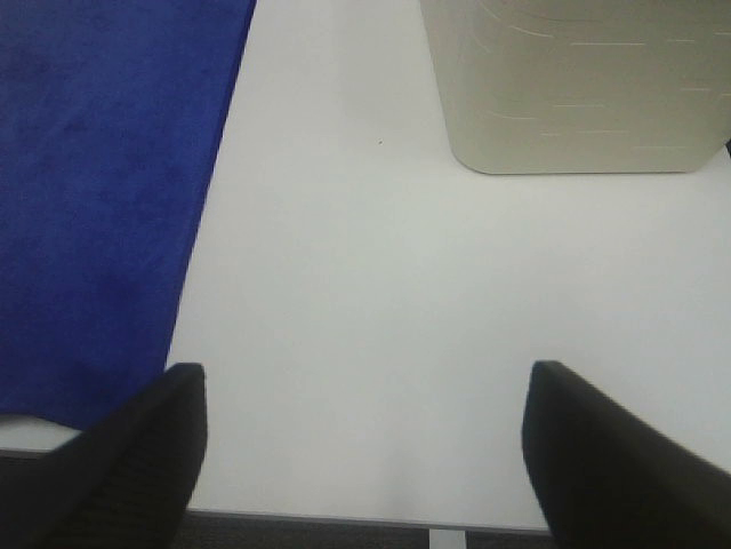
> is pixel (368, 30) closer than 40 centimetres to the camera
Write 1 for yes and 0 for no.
0
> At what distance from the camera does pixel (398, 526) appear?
~29.7 centimetres
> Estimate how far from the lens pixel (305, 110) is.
~44.5 centimetres
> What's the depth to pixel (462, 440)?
~32.0 centimetres
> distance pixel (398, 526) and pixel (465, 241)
~18.3 centimetres
